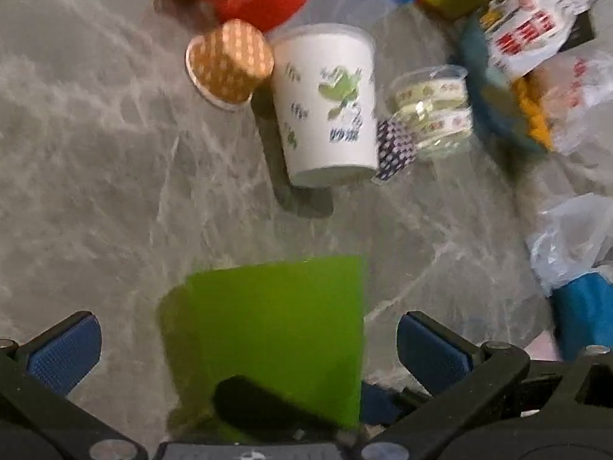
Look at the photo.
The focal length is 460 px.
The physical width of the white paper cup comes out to 0.056 meters.
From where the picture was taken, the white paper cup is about 0.236 meters away.
